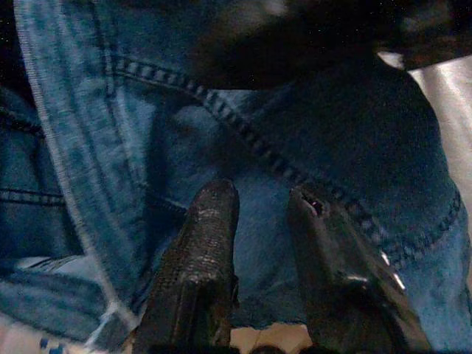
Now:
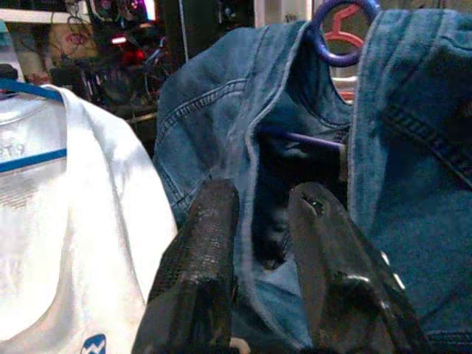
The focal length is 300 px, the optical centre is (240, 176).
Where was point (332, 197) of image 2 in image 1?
on the gripper
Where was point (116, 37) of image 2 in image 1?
out of view
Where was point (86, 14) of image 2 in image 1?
out of view
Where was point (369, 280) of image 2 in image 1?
on the gripper
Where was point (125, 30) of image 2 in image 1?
out of view
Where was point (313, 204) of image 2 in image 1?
on the gripper
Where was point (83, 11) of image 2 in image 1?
out of view
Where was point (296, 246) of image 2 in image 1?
on the gripper
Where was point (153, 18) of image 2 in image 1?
out of view
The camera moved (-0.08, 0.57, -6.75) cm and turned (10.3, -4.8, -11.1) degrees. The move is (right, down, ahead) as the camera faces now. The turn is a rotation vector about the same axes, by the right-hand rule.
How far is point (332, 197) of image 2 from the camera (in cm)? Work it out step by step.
Same point in image 1: it moves with the camera, so can't triangulate
Depth by eye ≈ 8.3 cm
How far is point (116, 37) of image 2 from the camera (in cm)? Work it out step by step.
Same point in image 1: out of view, so can't triangulate
Depth by eye ≈ 104.6 cm
